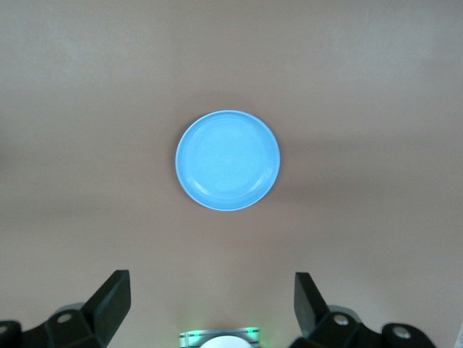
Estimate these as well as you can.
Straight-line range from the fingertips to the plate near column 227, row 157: 39.4 cm.
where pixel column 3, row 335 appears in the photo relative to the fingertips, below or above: Below.
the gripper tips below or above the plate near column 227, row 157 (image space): Below.
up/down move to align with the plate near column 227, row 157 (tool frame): 4.9 cm up.
